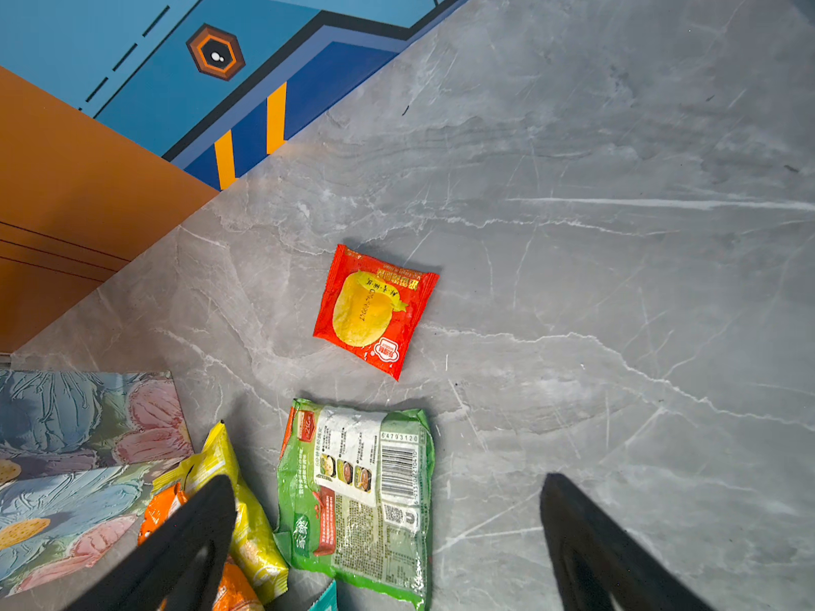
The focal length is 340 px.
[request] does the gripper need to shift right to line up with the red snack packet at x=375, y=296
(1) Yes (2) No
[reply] 2
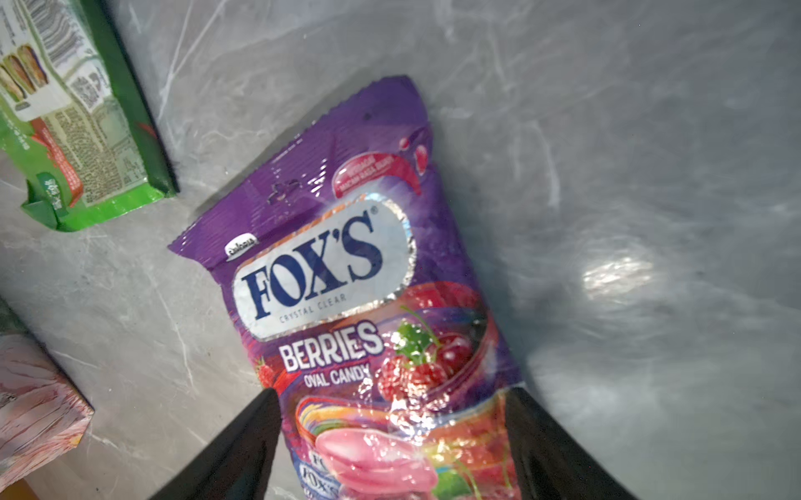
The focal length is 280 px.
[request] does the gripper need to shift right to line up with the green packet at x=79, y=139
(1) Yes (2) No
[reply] 2
